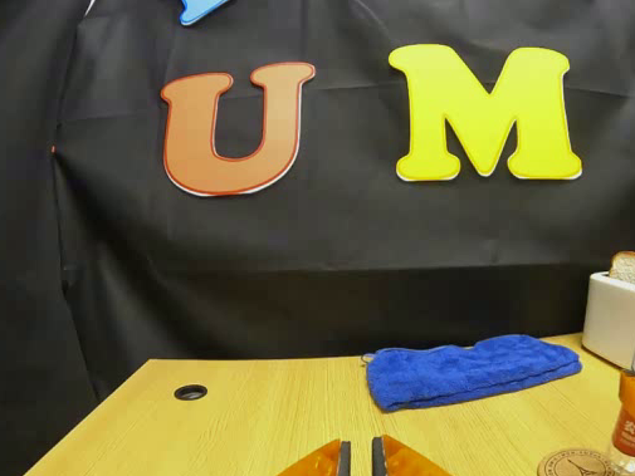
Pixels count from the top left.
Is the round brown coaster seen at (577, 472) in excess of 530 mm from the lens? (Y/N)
N.
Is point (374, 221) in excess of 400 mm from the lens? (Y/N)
Y.
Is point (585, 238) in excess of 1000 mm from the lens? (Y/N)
N.
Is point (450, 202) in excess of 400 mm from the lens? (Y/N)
Y.
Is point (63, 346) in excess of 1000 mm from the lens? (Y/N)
N.
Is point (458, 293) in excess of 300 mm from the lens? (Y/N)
Y.
